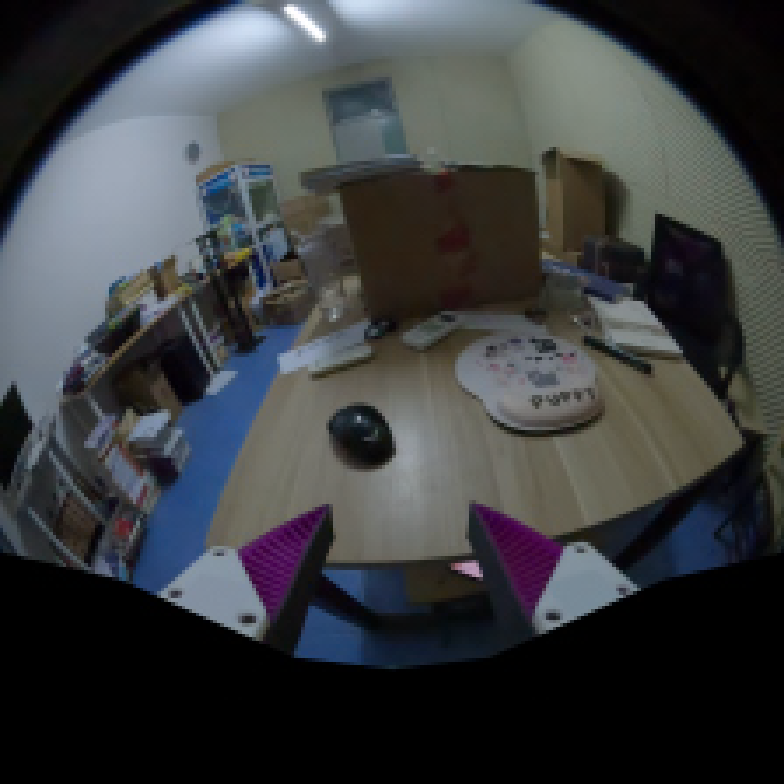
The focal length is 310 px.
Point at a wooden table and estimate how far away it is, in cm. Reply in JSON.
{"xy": [421, 491], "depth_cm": 31.0}
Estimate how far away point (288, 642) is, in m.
0.070
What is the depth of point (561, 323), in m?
0.538
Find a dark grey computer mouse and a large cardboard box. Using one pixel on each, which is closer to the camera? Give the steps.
Dark grey computer mouse: at (362, 432), depth ≈ 35.6 cm
Large cardboard box: at (439, 236), depth ≈ 54.9 cm
Depths: 35.6 < 54.9
Answer: dark grey computer mouse
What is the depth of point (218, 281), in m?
2.246
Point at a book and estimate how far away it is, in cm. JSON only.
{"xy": [631, 327], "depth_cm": 45.8}
